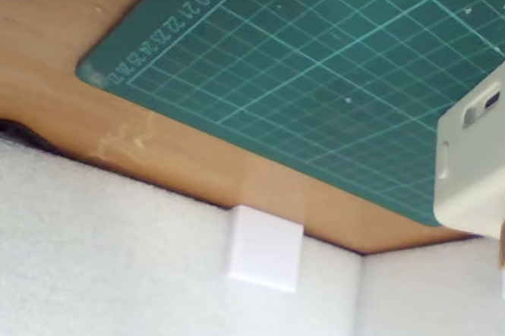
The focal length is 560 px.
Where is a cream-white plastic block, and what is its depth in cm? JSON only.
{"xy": [266, 234], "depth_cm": 52.8}
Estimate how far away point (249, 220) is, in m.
0.52
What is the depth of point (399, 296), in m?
0.56
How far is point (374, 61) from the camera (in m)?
0.28
